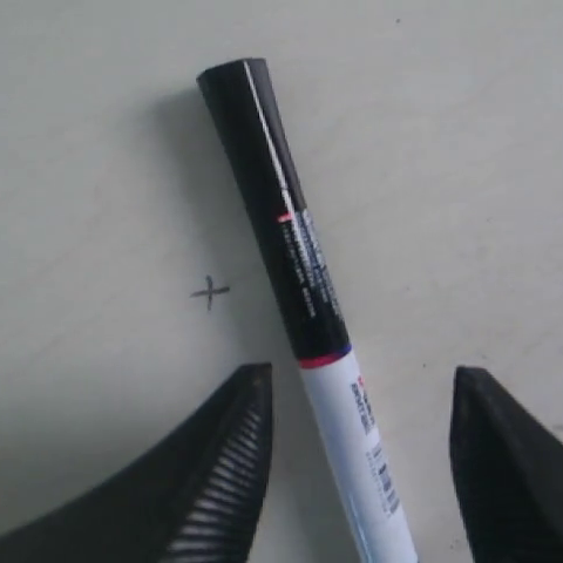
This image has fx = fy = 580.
Verify: TCP axis passes within 5 cm of the marker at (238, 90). Answer in JSON.
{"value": false}
How far forward must the end effector still travel before its fingertips draw level with the marker? Report lengths in centimetres. Answer in JSON.
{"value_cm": 3.6}
